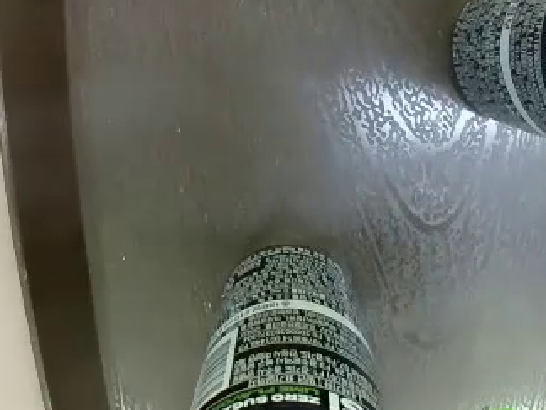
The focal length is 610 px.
The surface at (x=149, y=120) appears at a camera distance of 0.217 m.
The range from the camera to the surface at (x=390, y=365) is 0.245 m.
Of the surface at (x=233, y=409) and the surface at (x=196, y=134), the one nearer the lens is the surface at (x=233, y=409).
From where the picture was taken, the surface at (x=447, y=90) is about 0.214 m away.
Along the camera's viewing axis, the surface at (x=96, y=176) is 0.222 m out.
